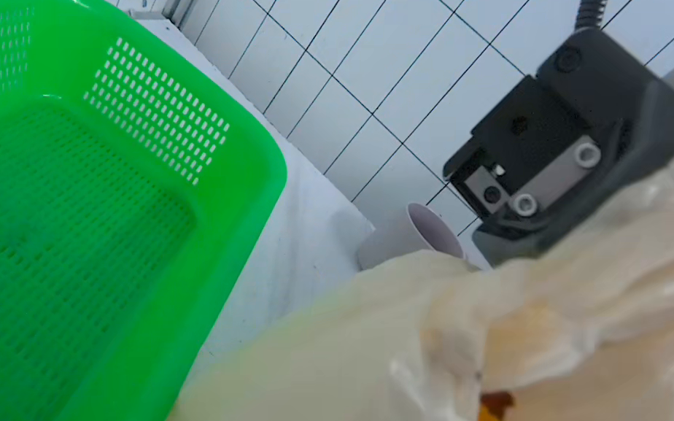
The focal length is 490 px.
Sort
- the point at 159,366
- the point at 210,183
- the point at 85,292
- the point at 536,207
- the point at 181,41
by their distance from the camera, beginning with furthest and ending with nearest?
the point at 181,41 → the point at 210,183 → the point at 85,292 → the point at 159,366 → the point at 536,207

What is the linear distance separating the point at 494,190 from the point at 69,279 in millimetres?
288

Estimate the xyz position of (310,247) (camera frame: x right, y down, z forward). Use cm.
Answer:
(-3.2, 3.9, 56.2)

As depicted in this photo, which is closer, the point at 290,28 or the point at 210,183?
the point at 210,183

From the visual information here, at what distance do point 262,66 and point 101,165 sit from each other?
15.33 inches

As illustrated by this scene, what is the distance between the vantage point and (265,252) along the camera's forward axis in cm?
50.2

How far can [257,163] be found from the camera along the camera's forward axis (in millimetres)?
433

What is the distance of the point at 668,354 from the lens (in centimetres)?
8.1

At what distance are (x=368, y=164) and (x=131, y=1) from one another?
16.22 inches

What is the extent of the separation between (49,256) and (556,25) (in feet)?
1.964

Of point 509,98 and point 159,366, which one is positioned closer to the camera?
point 509,98

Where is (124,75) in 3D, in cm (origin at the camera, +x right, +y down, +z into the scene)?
(-19.6, -11.7, 42.5)

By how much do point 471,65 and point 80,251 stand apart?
1.719 ft

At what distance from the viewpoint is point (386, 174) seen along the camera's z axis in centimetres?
74.2

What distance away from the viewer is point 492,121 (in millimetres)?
178

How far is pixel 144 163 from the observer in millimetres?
445

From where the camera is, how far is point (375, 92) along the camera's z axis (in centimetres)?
71.0

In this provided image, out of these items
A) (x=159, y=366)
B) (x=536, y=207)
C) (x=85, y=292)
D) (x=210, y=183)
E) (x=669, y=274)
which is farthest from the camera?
(x=210, y=183)

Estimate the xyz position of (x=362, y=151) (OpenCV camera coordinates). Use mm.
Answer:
(34, -84, 743)

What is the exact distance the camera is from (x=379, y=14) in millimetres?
675

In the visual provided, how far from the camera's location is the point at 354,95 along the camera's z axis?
720 mm

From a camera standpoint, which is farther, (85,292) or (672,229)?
(85,292)

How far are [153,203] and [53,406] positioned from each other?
194mm
